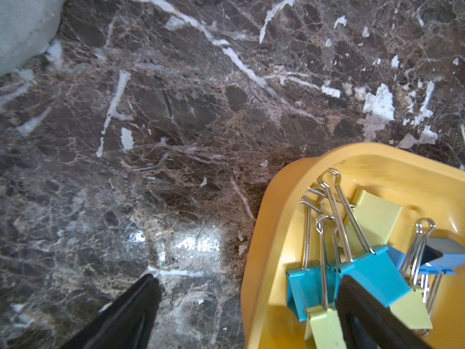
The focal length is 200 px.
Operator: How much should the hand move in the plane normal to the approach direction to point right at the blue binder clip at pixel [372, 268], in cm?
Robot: right by 8.8 and down by 3.1
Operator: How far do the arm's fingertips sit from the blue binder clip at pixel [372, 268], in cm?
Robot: 9.9
